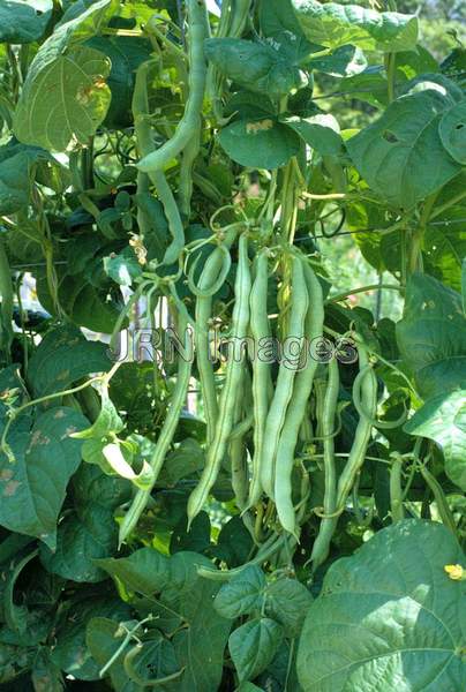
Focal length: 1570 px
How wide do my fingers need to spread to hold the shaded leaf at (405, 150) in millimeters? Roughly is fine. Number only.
76
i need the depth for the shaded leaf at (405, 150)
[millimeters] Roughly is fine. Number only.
1030
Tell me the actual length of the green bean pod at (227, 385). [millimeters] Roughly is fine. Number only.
186
